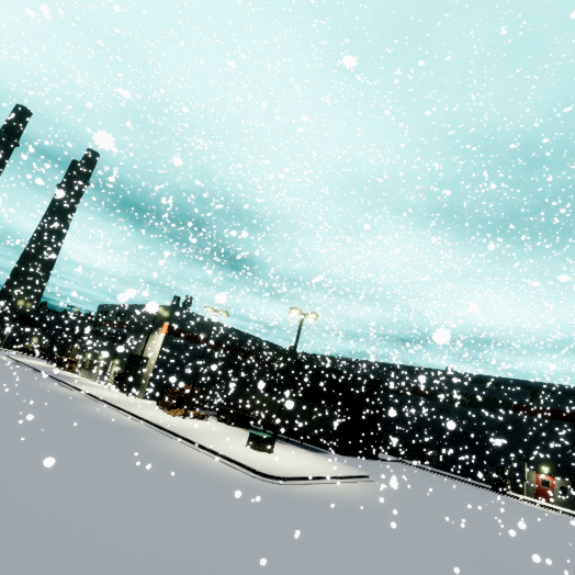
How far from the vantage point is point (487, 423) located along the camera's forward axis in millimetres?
35153

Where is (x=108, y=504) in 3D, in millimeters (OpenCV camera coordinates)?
(-5187, 6394, 10387)

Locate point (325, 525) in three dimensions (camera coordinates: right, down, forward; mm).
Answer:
(1432, 8804, 12462)

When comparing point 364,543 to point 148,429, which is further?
point 148,429

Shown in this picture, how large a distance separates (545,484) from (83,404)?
4086 cm

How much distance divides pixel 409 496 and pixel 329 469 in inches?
203

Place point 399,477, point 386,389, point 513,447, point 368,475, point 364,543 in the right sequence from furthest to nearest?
point 386,389, point 513,447, point 399,477, point 368,475, point 364,543

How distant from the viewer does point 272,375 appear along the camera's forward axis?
53.5 meters

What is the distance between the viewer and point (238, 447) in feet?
75.2

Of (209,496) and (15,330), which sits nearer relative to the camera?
(209,496)

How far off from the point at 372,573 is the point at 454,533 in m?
8.13

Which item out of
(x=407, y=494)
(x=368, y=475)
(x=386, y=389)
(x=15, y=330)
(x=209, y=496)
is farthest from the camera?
(x=15, y=330)

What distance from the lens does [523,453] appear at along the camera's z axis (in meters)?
32.0

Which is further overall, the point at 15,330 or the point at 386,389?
the point at 15,330

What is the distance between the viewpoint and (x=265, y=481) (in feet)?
55.0

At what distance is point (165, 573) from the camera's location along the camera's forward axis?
7450mm

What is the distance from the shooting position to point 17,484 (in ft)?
34.4

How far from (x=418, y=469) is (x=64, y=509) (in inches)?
1384

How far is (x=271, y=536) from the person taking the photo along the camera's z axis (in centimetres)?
1050

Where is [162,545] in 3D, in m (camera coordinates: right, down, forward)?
(-3.02, 6.40, 8.59)

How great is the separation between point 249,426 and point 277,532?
24.9m

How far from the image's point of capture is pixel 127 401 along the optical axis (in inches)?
1351

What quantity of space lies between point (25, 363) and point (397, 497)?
2032 inches
